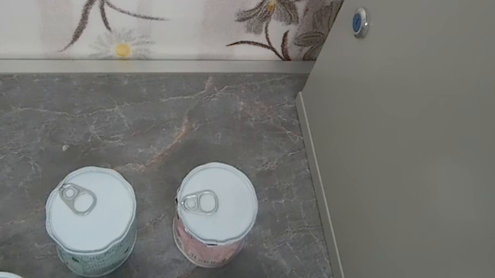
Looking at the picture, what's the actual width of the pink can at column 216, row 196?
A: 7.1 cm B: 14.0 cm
A
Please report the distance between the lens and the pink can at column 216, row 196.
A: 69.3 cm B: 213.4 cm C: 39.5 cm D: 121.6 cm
C
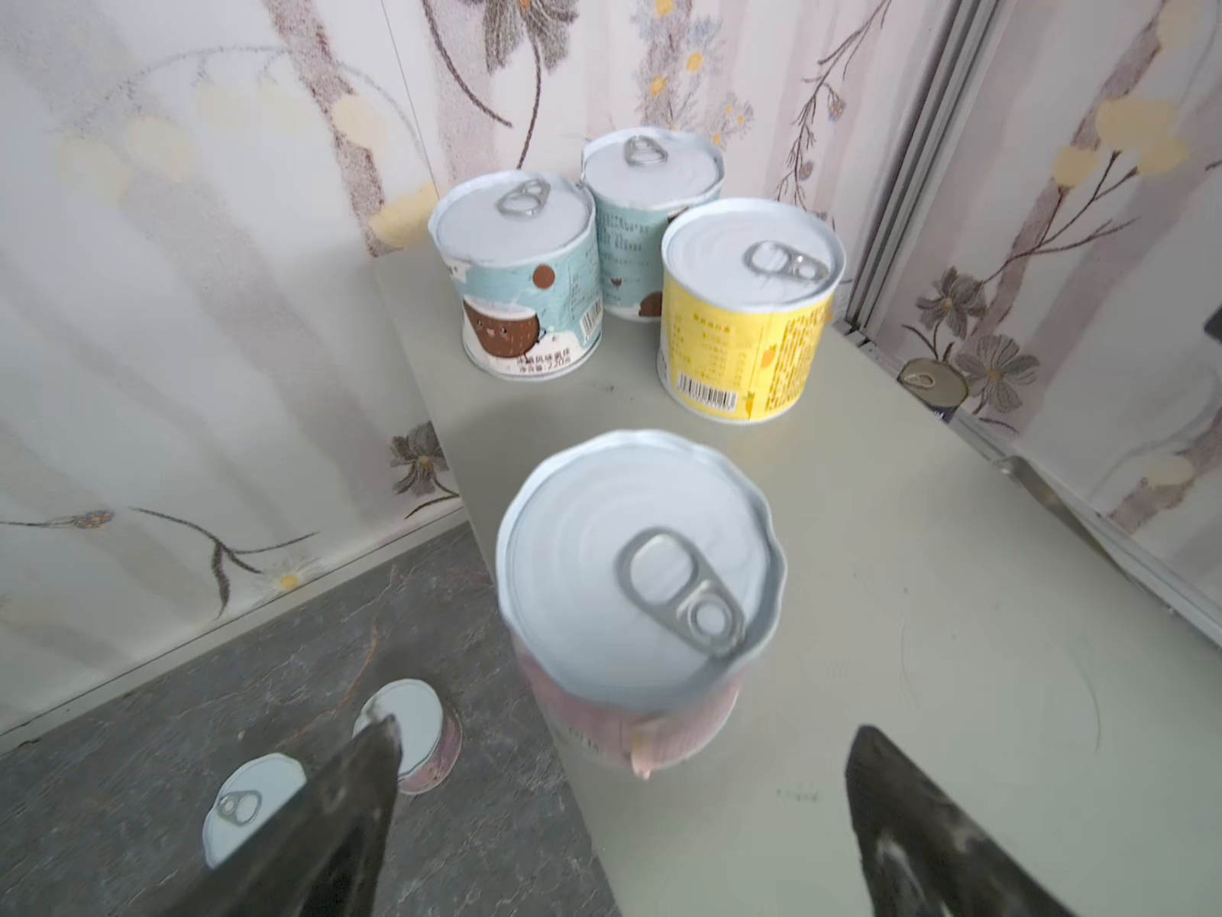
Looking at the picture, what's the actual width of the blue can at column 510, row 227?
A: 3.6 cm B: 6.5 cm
B
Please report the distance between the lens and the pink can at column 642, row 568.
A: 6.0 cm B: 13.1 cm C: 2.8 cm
B
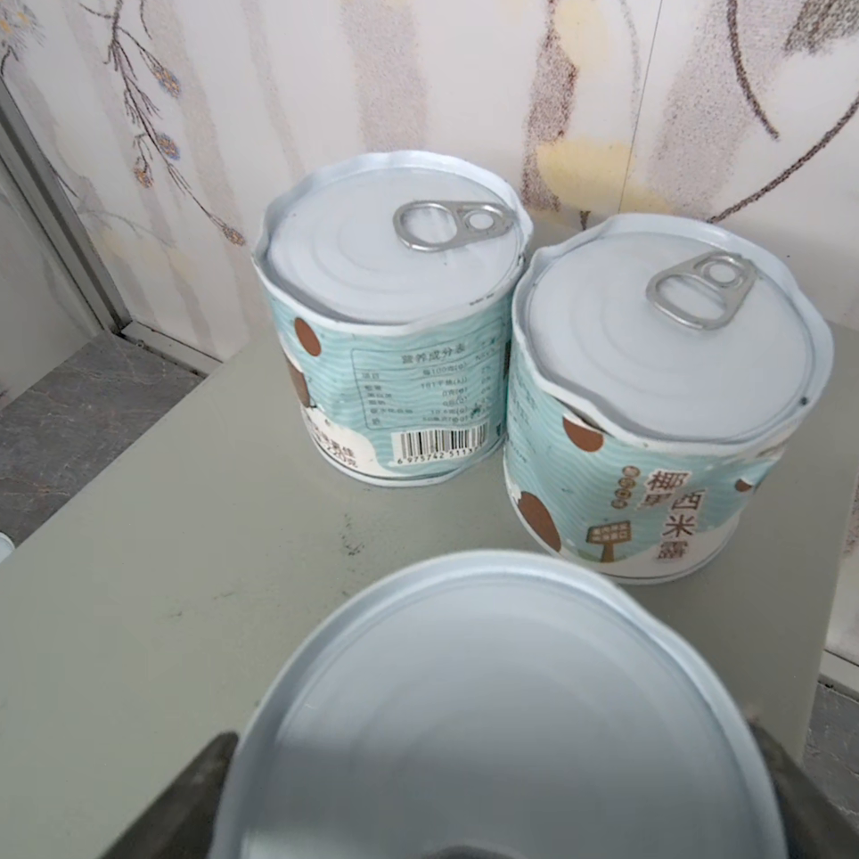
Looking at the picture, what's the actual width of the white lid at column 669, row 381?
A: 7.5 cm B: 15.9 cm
A
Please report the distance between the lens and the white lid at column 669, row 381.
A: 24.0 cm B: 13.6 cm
B
